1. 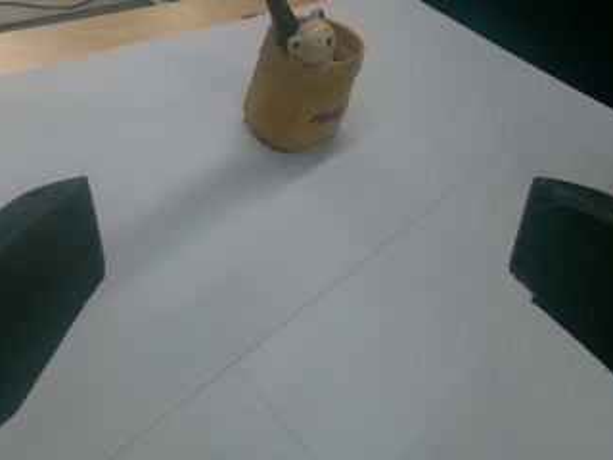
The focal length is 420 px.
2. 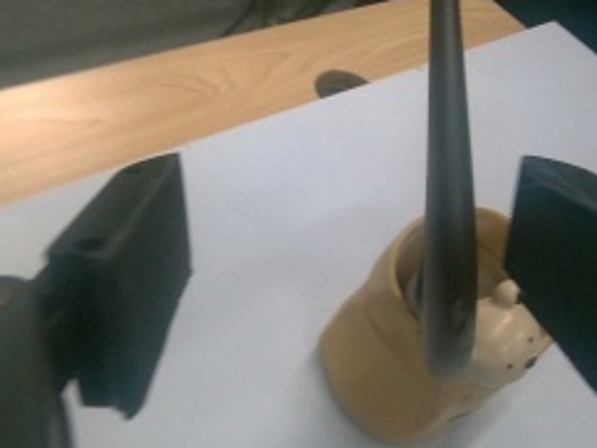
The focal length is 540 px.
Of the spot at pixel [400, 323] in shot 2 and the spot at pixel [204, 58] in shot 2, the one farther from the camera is the spot at pixel [204, 58] in shot 2.
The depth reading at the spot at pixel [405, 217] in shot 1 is 323mm.
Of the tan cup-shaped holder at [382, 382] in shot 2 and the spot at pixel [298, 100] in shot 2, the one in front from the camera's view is the tan cup-shaped holder at [382, 382] in shot 2.
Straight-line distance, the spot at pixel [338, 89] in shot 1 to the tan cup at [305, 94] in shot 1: 27mm.
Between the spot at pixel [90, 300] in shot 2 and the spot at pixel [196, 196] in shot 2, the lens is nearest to the spot at pixel [90, 300] in shot 2.
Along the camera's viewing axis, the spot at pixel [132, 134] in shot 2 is 332mm out.
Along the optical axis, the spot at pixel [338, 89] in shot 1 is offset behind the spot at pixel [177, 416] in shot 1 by 112mm.
